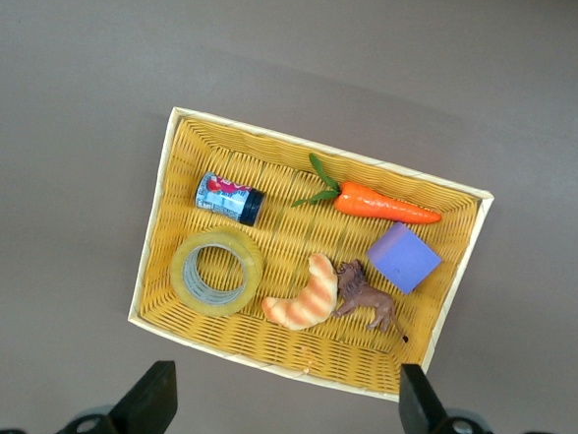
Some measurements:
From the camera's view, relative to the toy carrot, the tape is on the left.
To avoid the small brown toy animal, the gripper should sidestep left.
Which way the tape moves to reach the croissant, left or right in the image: right.
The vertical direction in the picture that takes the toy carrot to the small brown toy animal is down.
